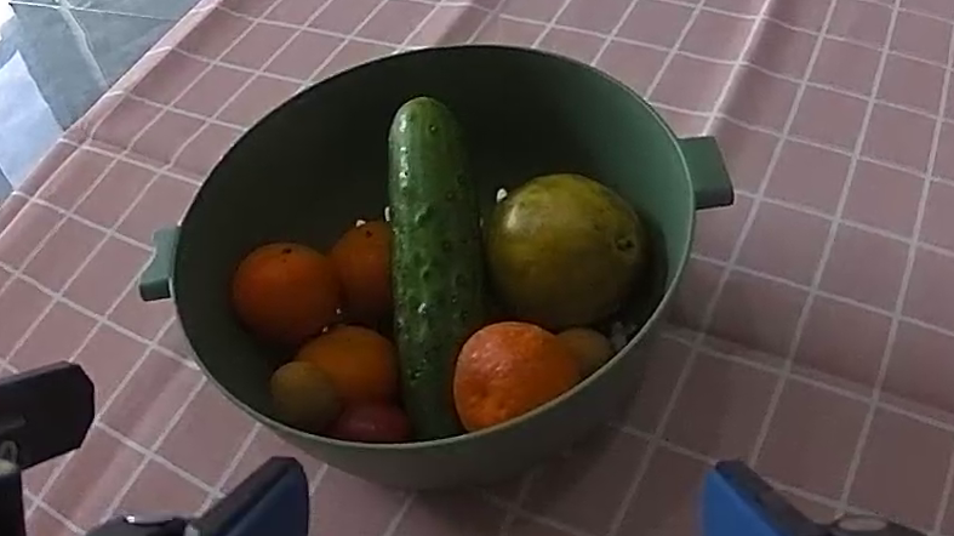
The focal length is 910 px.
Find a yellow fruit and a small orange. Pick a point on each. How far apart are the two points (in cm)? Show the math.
Yellow fruit: pixel (566, 245), depth ~ 34.5 cm
Small orange: pixel (512, 365), depth ~ 30.6 cm
Difference across the image ~ 4.6 cm
Depth difference = 34.5 - 30.6 = 3.9 cm
Straight-line distance = sqrt(difference across the image**2 + depth difference**2) = sqrt(4.6**2 + 3.9**2) = 6.0 cm
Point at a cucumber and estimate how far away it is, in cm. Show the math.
Position in the image: (432, 190)
Edges: (390, 269), (482, 265)
Span in pixels = sqrt((482 - 390)**2 + (269 - 265)**2) = 92 px
Real span ~ 3.6 cm
Depth = focal length * real span / span in pixels = 910 * 3.6 / 92 = 35.6 cm
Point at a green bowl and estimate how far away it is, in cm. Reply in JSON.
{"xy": [303, 174], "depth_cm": 39.8}
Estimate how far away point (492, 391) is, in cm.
30.7
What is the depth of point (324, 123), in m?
0.40
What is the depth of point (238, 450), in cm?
37.1
